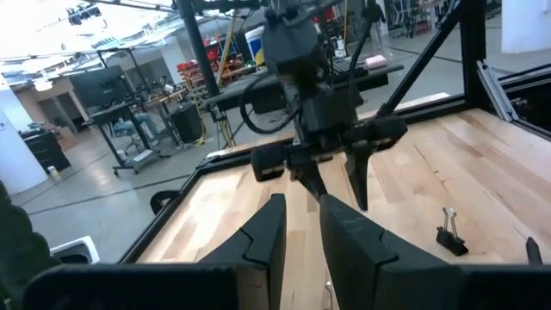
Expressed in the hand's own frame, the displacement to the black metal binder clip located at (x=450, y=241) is 7.4 inches to the right, 5.7 inches down and 6.8 inches forward.
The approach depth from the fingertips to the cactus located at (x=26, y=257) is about 4.3 inches.
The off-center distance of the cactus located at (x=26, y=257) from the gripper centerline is 9.4 inches to the left.
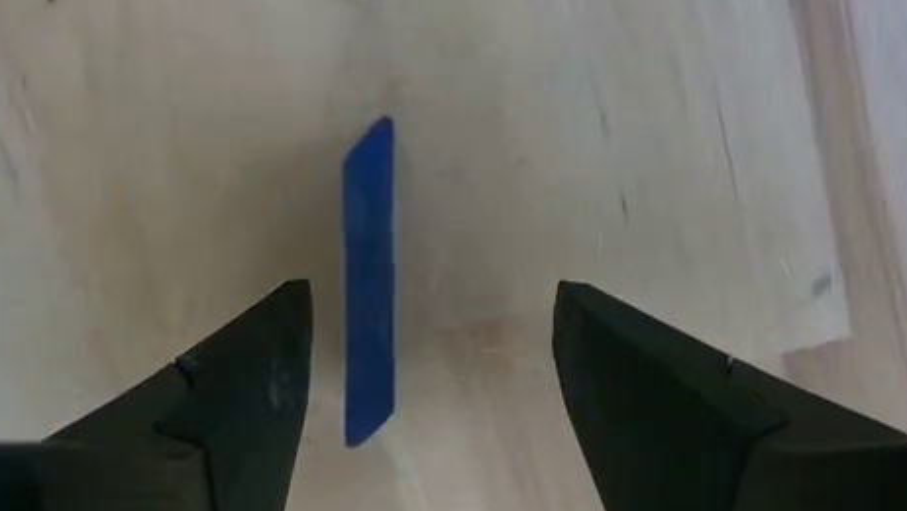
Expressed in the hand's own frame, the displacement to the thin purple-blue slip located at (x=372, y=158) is 0.5 inches to the left, 1.0 inches up and 0.3 inches forward.
